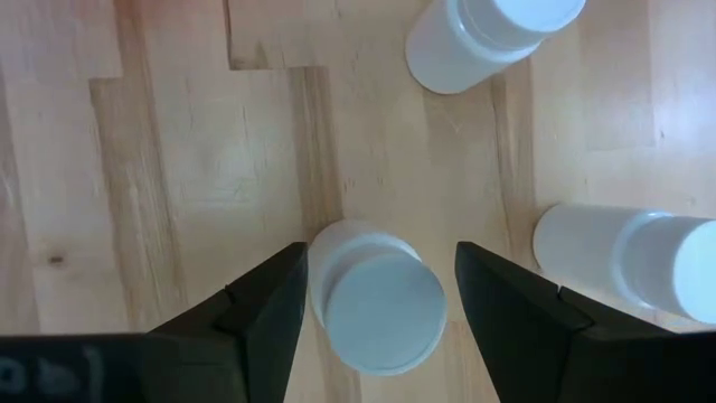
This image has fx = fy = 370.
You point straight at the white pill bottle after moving 5 mm to the left and 2 mm down.
